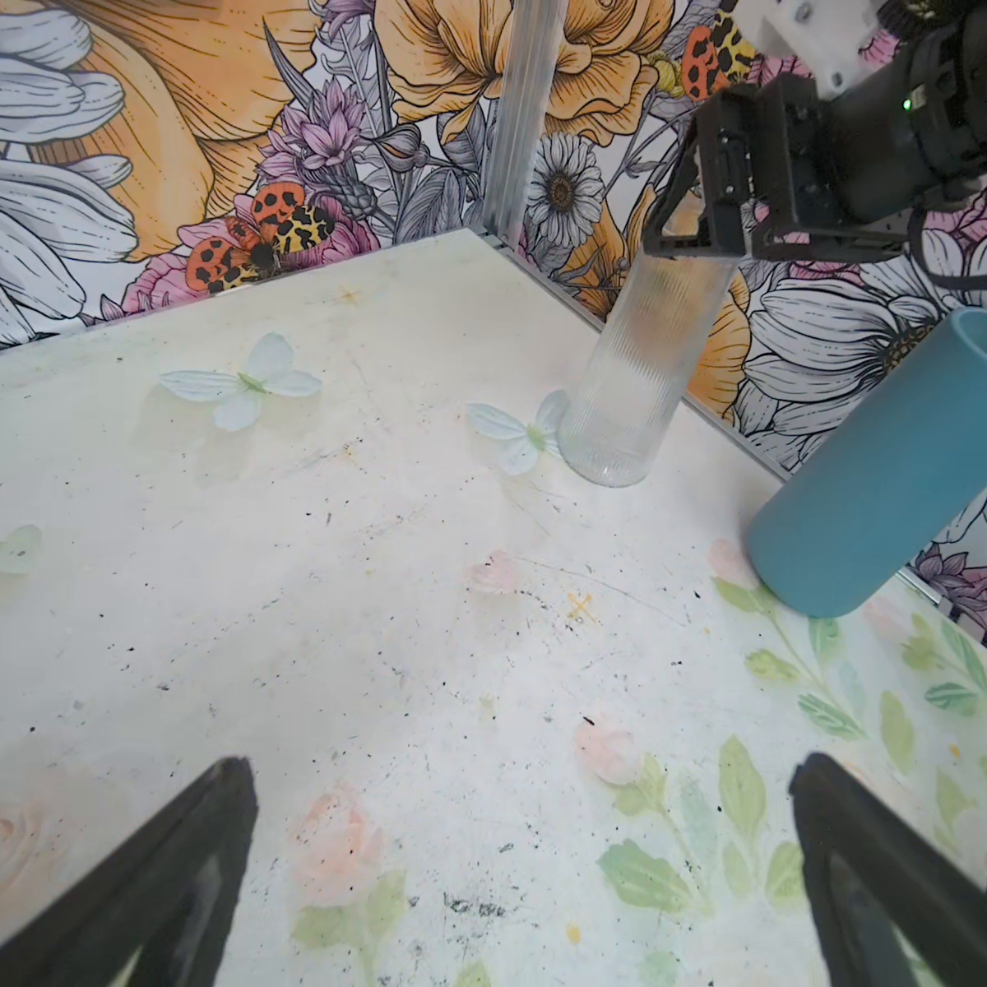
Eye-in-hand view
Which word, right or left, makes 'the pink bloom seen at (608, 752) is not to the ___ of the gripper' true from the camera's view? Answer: Left.
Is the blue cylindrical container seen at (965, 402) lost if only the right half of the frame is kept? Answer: No.
